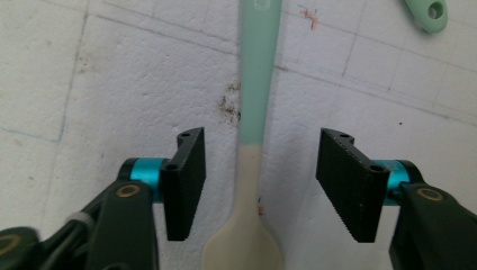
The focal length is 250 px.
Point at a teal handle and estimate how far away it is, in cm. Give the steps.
Pixel: (255, 35)
Endpoints: (241, 71), (271, 72)
Apparent size = √((271 − 241)² + (72 − 71)²) = 30 px
True size ≈ 1.4 cm
Distance from the camera = focal length × true size / apparent size = 250 × 1.4 / 30 = 11.7 cm
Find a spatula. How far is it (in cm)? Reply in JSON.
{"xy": [241, 249], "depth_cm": 12.7}
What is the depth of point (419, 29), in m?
0.116
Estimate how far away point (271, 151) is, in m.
0.121
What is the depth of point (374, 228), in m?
0.070
